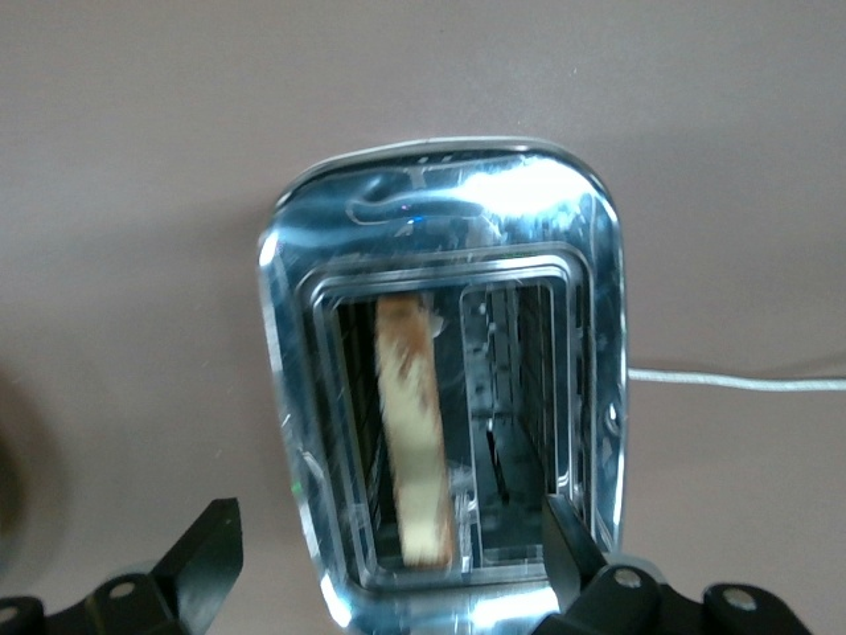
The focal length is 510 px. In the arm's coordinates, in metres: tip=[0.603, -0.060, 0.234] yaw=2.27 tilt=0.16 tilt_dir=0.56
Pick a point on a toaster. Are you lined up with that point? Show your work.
Toaster: pixel (468, 250)
Where the gripper would land: (401, 428)
Offset right in the image ~ 0.027 m
Offset up in the image ~ 0.074 m
Image right, in the arm's axes = (cos(yaw), sin(yaw)) = (cos(2.27), sin(2.27)) = (-0.644, 0.765)
Image up, in the arm's axes = (-sin(yaw), cos(yaw)) = (-0.765, -0.644)
Move = offset right * image right + offset up * image up = 0.027 * (-0.644, 0.765) + 0.074 * (-0.765, -0.644) = (-0.074, -0.027) m
New position = tip + move = (0.603, -0.060) + (-0.074, -0.027) = (0.529, -0.087) m
Length of the move = sqrt((-0.074)**2 + (-0.027)**2) = 0.079 m
Lined up (within 0.02 m)? 0.079 >= 0.02, so no
